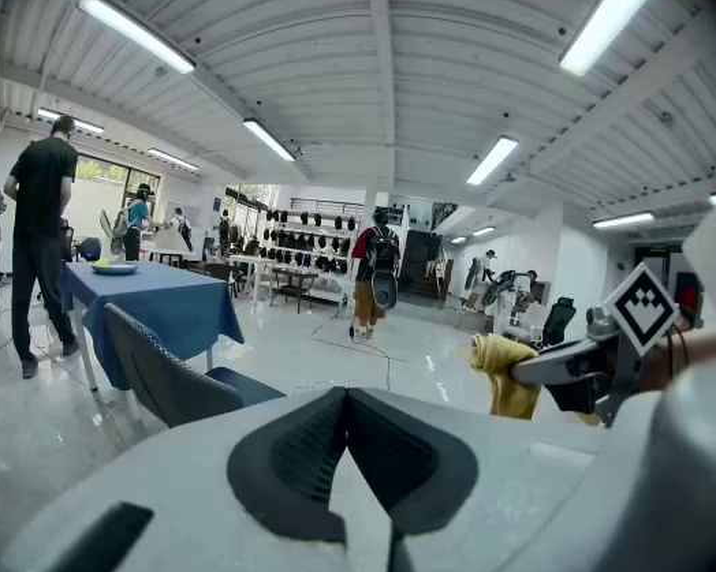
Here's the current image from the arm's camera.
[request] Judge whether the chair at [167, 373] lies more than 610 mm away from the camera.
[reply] no
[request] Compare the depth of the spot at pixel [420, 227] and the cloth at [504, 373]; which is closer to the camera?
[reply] Should be the cloth at [504, 373].
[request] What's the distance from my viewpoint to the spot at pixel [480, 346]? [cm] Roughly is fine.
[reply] Close to 23 cm.
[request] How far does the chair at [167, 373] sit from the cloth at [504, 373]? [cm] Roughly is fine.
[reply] About 52 cm, straight-line.
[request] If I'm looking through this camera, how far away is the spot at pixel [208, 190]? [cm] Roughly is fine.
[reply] Its depth is about 472 cm.
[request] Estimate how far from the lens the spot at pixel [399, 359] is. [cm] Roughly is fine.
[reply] It's roughly 224 cm from the lens.
